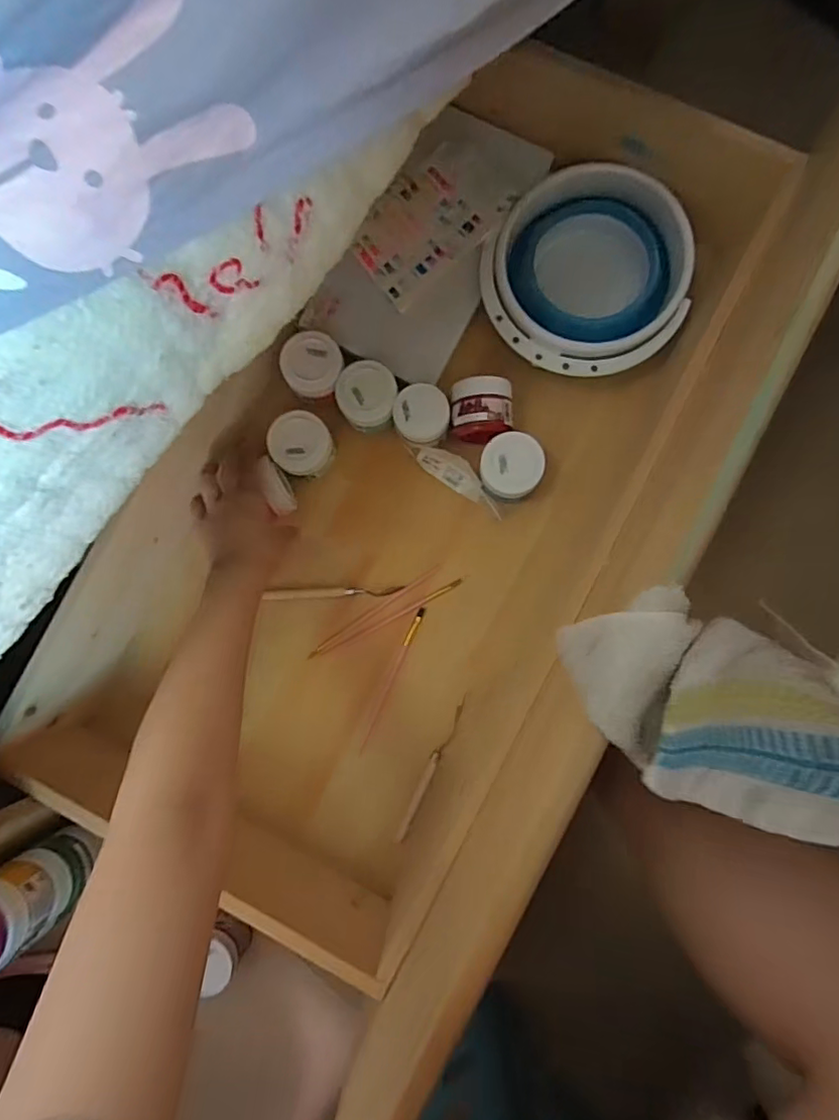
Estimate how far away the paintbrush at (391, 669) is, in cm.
60.6
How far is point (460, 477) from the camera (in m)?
0.603
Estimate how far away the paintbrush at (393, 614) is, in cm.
61.2
